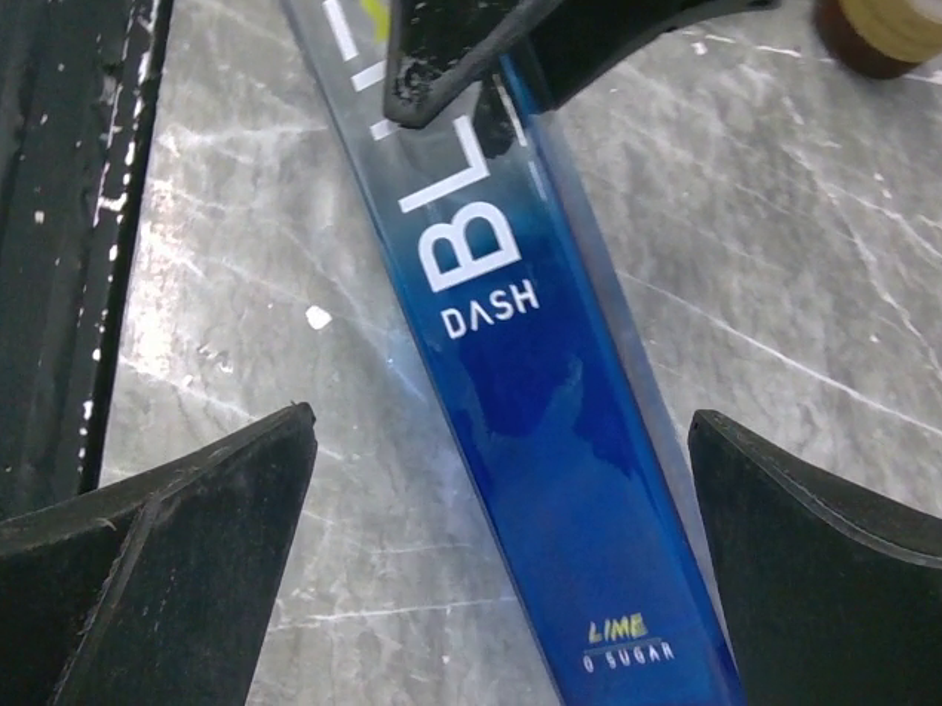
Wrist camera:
Please report the distance between the fingertips and the blue box at (549, 395). (Unit: inches) Leave out the unit. 1.6
